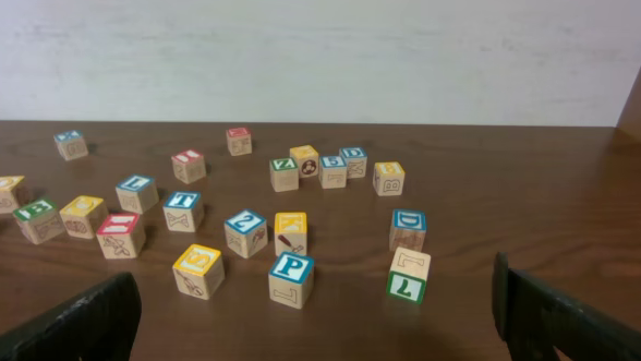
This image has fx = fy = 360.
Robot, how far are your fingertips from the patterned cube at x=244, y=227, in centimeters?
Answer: The straight-line distance between the gripper tips and the patterned cube at x=244, y=227 is 24.6 centimeters.
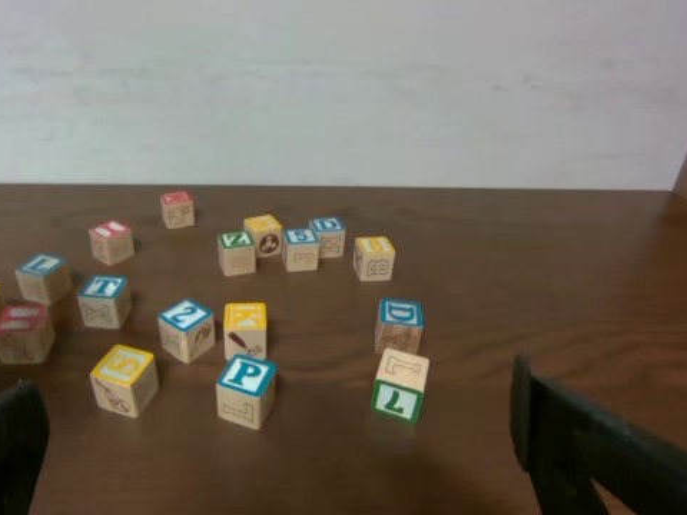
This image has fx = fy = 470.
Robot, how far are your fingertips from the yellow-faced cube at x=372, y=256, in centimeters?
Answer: The straight-line distance between the gripper tips and the yellow-faced cube at x=372, y=256 is 34.6 centimeters.
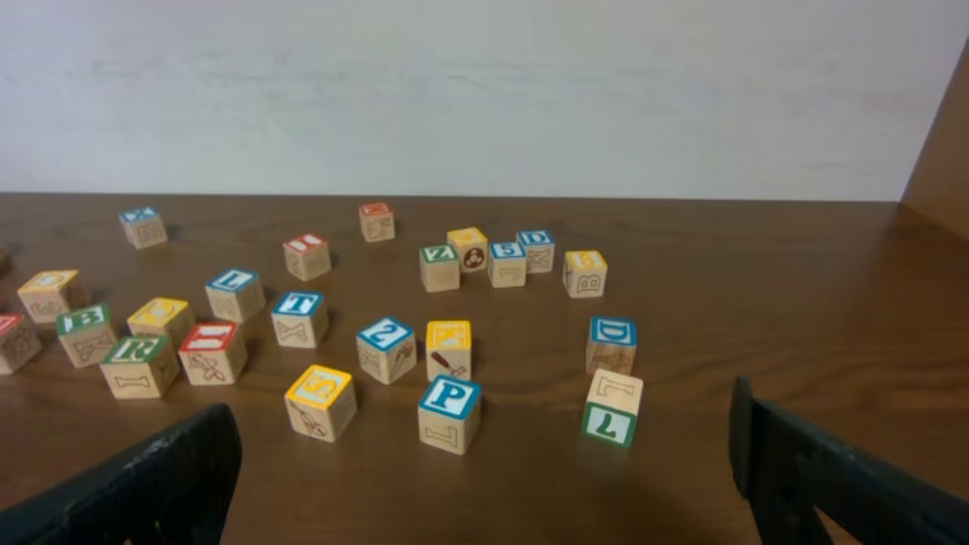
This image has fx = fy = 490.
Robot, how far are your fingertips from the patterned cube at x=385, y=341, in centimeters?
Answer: The straight-line distance between the gripper tips and the patterned cube at x=385, y=341 is 24.7 centimeters.
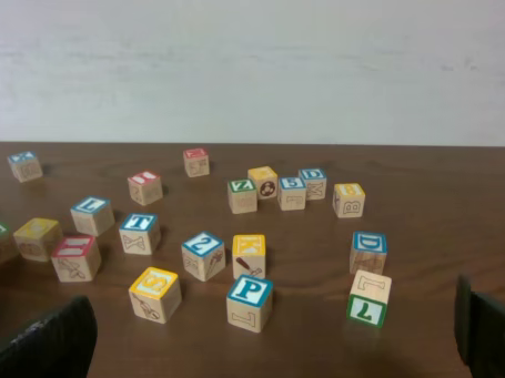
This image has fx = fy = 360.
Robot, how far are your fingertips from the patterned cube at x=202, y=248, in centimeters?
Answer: The straight-line distance between the gripper tips and the patterned cube at x=202, y=248 is 24.8 centimeters.
